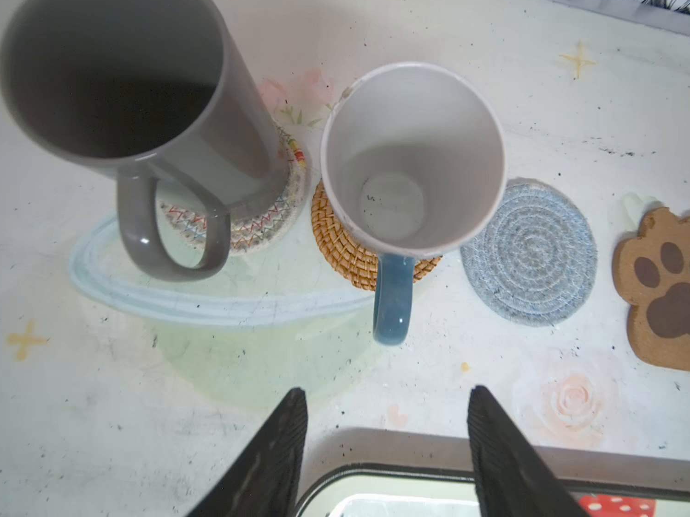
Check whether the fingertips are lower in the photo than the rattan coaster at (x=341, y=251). Yes.
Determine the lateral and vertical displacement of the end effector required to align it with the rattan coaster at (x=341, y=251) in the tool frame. Move the gripper 3.3 cm to the left and 2.8 cm down.
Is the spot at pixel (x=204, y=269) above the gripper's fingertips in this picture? Yes.
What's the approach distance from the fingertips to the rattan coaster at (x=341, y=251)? Estimated 13.7 cm.
